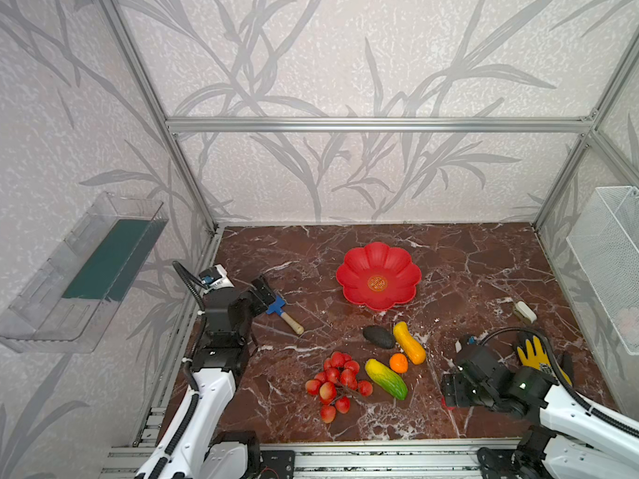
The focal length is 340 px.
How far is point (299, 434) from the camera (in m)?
0.803
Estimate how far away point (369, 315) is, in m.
1.008
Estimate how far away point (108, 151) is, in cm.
77.8
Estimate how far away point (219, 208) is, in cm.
122.0
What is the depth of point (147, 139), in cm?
91.8
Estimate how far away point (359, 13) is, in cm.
77.8
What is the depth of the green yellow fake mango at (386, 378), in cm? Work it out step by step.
Physical span ≈ 12.8 cm
Endpoints: (365, 361), (406, 394)
Span in the image = √((406 − 365)² + (394 − 361)²) = 53 px
Distance = focal length × physical span / span in the image = 340 × 12.8 / 53 = 82.1 cm
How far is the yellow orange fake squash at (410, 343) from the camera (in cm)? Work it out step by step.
Physical span ≈ 12.4 cm
Endpoints: (396, 323), (423, 363)
Span in the image = √((423 − 396)² + (363 − 323)²) = 48 px
Distance = focal length × physical span / span in the image = 340 × 12.4 / 48 = 87.8 cm
